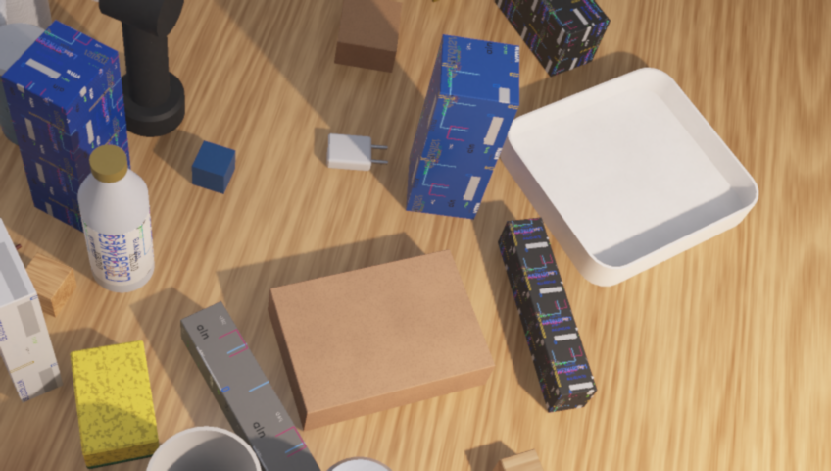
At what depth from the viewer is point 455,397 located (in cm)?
103.8

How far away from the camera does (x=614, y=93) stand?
49.46 inches

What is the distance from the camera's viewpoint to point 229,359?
97.7 cm

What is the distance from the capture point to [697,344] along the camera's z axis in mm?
1111

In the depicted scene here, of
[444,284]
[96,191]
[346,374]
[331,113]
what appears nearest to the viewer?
[96,191]

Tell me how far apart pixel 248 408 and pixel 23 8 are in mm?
485

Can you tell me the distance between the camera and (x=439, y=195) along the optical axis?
110.9cm

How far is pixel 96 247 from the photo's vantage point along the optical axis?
972 mm

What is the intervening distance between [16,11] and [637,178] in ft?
2.23

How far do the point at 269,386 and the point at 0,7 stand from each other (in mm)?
466

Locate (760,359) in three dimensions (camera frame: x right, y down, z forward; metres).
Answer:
(0.354, 0.127, 1.114)

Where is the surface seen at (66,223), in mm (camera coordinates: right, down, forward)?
(-342, -12, 1064)

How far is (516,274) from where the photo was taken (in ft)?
3.57

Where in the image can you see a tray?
[627,175]

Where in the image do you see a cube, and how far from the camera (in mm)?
(51, 283), 991 mm

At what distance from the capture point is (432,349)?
100.9cm

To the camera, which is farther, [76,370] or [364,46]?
[364,46]

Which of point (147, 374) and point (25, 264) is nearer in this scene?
point (147, 374)

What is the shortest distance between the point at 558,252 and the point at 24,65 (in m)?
0.55
